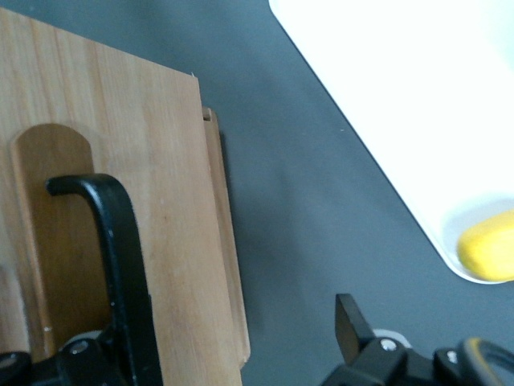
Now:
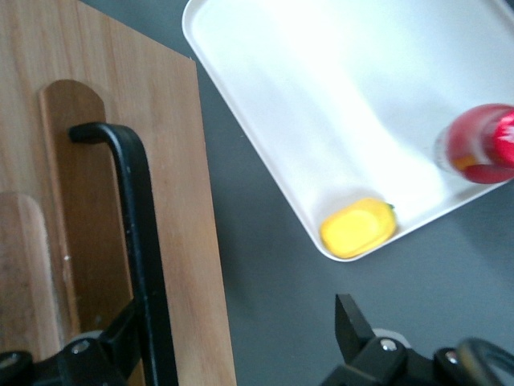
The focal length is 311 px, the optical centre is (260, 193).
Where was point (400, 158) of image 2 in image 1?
out of view
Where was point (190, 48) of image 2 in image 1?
[277, 22]
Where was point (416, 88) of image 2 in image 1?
out of view
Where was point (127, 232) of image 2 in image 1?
moved
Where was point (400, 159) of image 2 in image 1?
out of view
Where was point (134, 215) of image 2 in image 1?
moved
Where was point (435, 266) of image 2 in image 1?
out of view
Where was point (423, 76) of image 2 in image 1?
out of view
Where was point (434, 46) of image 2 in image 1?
out of view
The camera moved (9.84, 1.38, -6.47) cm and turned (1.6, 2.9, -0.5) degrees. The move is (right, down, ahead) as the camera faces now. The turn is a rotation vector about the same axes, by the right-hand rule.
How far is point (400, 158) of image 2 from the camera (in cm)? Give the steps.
Match in image 1: out of view, so can't triangulate
Estimated depth ≈ 32.8 cm
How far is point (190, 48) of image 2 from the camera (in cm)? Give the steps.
Match in image 1: (277, 22)
Lens distortion: small
Without the rotation = (277, 22) rotated by (-1.6, -2.9, 0.5) degrees = (263, 33)
Parallax in x = 263 - 190 = 73 px
Pixels from centre = 263 - 260 = 3 px
Depth = (focal length * move right - pixels from centre * move ahead) / parallax = (311 * 9.84 - 3 * (-6.47)) / 73 = (3060.24 - (-19.41)) / 73 = 3079.65 / 73 = 42.2 cm
